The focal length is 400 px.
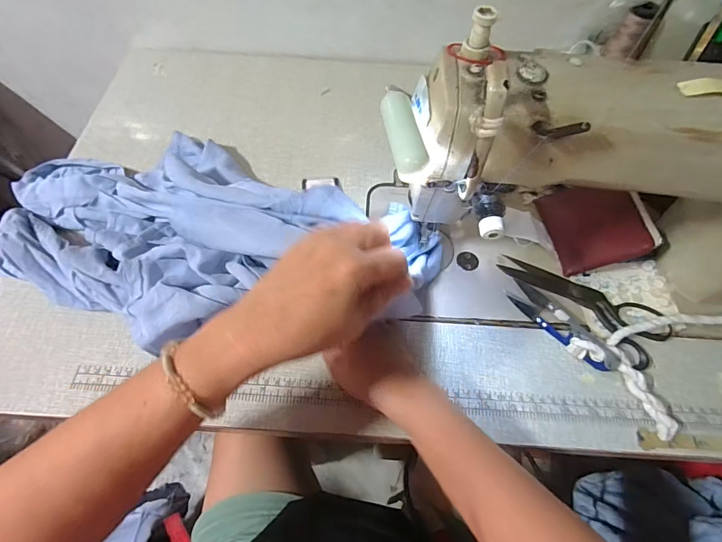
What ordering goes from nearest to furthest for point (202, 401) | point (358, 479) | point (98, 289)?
point (202, 401) < point (98, 289) < point (358, 479)

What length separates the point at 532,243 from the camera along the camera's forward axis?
457mm

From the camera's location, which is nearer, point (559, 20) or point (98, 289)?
point (98, 289)

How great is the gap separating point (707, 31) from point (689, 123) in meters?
0.27

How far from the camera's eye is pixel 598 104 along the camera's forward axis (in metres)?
0.26

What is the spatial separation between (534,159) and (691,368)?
291 mm

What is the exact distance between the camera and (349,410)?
0.37m

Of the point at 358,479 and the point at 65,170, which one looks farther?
the point at 358,479

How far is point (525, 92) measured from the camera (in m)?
0.26

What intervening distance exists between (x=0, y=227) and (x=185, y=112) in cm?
26.2

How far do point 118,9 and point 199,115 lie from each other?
0.684 ft

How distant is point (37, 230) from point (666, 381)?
648 mm

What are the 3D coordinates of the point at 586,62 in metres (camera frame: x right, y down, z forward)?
(0.154, -0.142, 0.273)

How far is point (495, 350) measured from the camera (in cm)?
39.8

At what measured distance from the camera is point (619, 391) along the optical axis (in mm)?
384

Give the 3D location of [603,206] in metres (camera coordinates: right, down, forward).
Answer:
(0.263, -0.069, 0.433)

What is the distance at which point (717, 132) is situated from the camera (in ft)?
0.84

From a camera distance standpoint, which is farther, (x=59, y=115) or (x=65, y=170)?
(x=59, y=115)

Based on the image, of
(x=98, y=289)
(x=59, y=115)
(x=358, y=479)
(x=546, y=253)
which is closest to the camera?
(x=98, y=289)

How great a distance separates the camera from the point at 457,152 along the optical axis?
0.28 m

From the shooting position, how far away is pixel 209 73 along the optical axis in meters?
0.60

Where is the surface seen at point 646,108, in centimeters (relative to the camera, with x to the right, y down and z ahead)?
(18.5, -10.5, 25.9)

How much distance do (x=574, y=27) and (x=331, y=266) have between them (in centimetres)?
55.0
